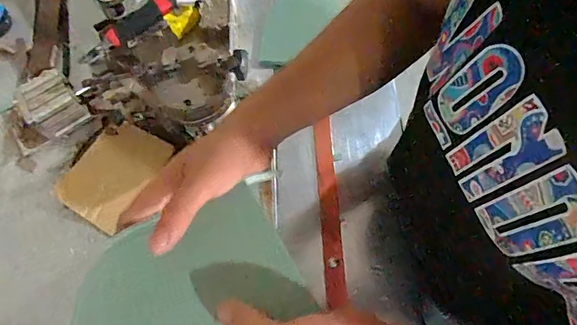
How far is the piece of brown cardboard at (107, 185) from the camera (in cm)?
68.8
